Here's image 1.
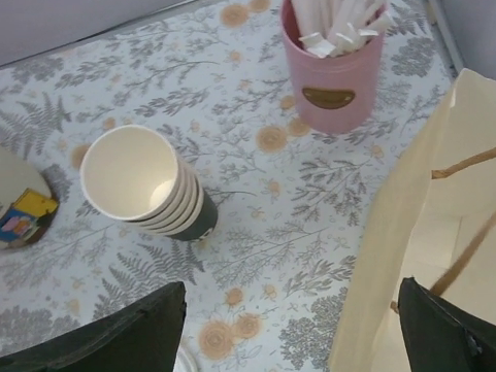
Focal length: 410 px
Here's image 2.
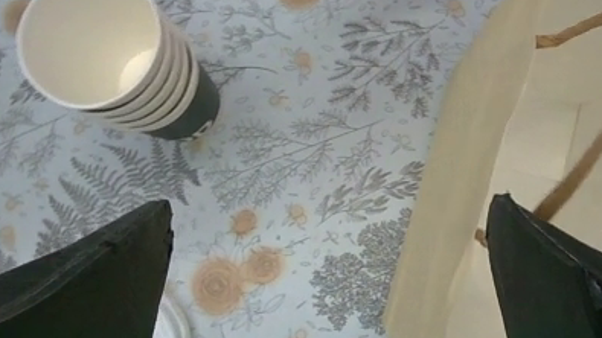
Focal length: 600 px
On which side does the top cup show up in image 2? Left.
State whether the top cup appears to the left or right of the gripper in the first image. Left.
